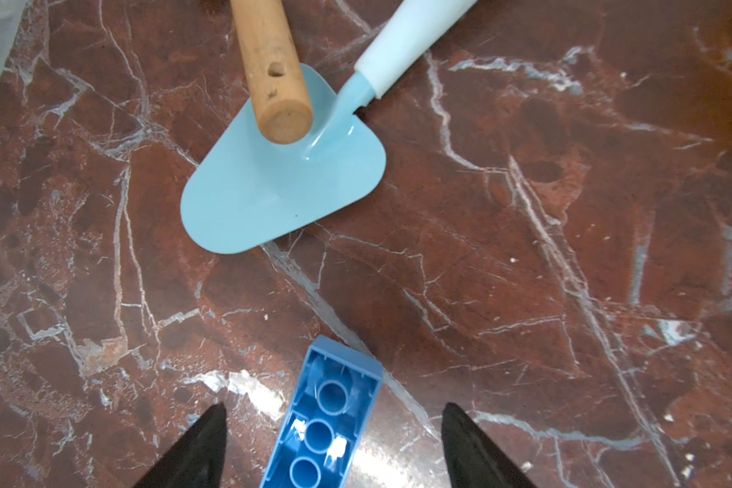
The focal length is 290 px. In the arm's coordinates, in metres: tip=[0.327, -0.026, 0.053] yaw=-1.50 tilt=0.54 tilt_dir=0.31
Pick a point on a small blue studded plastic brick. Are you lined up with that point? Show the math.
Small blue studded plastic brick: pixel (341, 376)
Spot straight below the gripper: (340, 391)
Error right in the picture ≈ 0.000 m
Error up in the picture ≈ 0.005 m
Picture right, in the arm's axes = (cos(yaw), sin(yaw)) = (cos(-1.50), sin(-1.50)) = (0.071, -0.997)
Picture up, in the arm's axes = (-sin(yaw), cos(yaw)) = (0.997, 0.071)
Move = error right * picture right + error up * picture up = 0.000 * (0.071, -0.997) + 0.005 * (0.997, 0.071) = (0.005, 0.000) m
Target = tip + move = (0.327, -0.026) + (0.005, 0.000) = (0.332, -0.026) m
Length of the move = sqrt(0.005^2 + 0.000^2) = 0.005 m
Lined up (within 0.02 m)? 0.005 < 0.02, so yes
